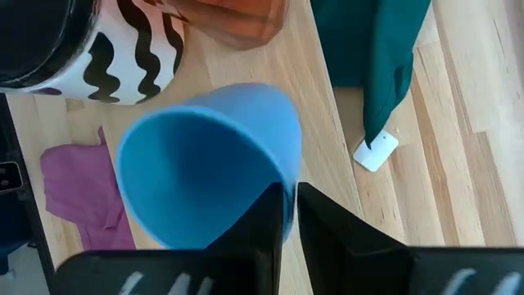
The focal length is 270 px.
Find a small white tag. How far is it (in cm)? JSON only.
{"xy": [370, 158], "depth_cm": 33.2}
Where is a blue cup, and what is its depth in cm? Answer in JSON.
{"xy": [178, 154], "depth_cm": 13.6}
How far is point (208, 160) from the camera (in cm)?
14.9
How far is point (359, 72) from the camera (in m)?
0.30
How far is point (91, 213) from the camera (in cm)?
40.0
